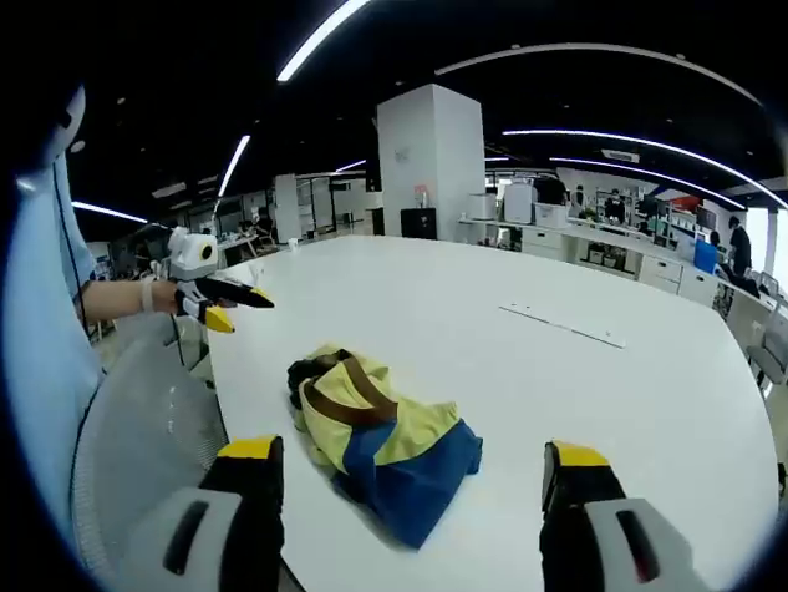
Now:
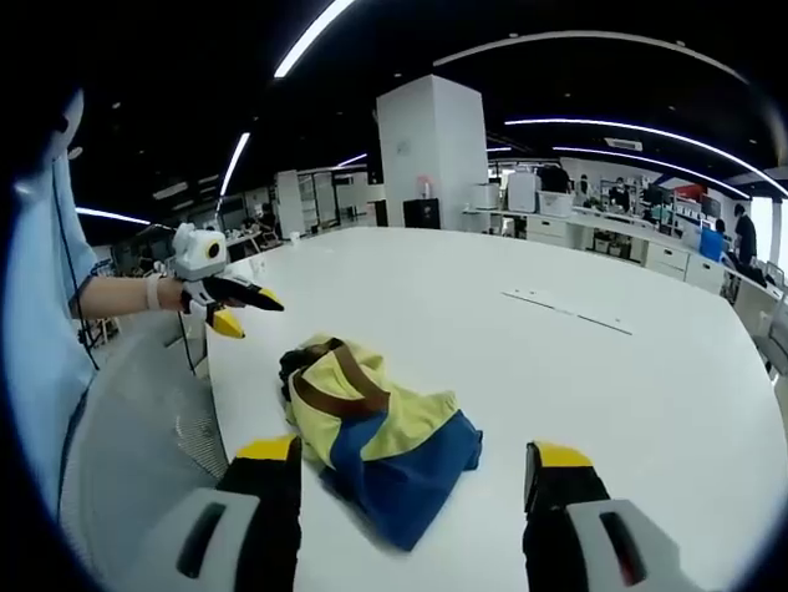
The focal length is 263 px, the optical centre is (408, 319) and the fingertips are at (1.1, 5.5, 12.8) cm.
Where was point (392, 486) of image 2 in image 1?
[400, 489]
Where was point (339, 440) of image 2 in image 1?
[350, 446]
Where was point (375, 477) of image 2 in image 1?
[385, 480]
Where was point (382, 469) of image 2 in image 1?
[391, 473]
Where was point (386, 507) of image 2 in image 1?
[395, 509]
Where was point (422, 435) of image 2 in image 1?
[428, 442]
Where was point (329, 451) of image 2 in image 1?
[341, 457]
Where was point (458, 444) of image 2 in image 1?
[460, 450]
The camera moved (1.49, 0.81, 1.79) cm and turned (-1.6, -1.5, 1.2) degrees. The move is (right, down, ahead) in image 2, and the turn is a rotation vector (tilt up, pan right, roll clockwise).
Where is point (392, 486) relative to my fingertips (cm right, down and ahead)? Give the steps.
In image 1: (400, 489)
Lens distortion: too large to triangulate
Estimated depth ≈ 17.4 cm
Right of the camera ≈ -1.2 cm
Down from the camera ≈ 13.0 cm
From the fingertips = (right, down, depth) − fingertips = (-1.2, 13.0, 17.4) − (1.1, 5.5, 12.8) = (-2.3, 7.5, 4.6) cm
Between the fingers? no
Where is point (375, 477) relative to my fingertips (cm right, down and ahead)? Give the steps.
In image 1: (385, 480)
Lens distortion: too large to triangulate
Estimated depth ≈ 18.6 cm
Right of the camera ≈ -2.7 cm
Down from the camera ≈ 12.9 cm
From the fingertips = (right, down, depth) − fingertips = (-2.7, 12.9, 18.6) − (1.1, 5.5, 12.8) = (-3.8, 7.4, 5.8) cm
Between the fingers? no
